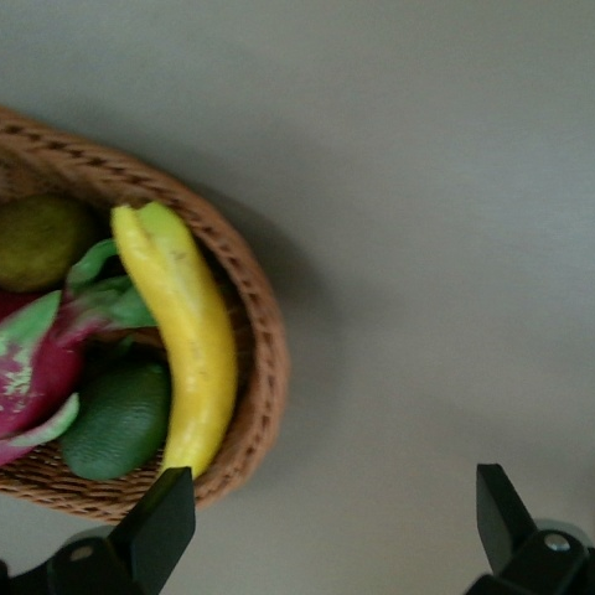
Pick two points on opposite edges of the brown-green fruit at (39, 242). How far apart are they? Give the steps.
Real size ≈ 5.3 cm
Opposite edges: (2, 205), (67, 270)
Size in pixels = √((67 - 2)² + (270 - 205)²) = 92 px
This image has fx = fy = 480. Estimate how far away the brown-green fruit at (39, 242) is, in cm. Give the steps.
Depth = focal length × real size / size in pixels = 480 × 5.3 / 92 = 27.7 cm
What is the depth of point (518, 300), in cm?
33.7
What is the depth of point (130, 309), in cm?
29.4
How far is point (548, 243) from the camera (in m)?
0.326
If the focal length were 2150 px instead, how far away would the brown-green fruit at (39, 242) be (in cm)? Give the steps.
Depth = focal length × real size / size in pixels = 2150 × 5.3 / 92 = 123.9 cm
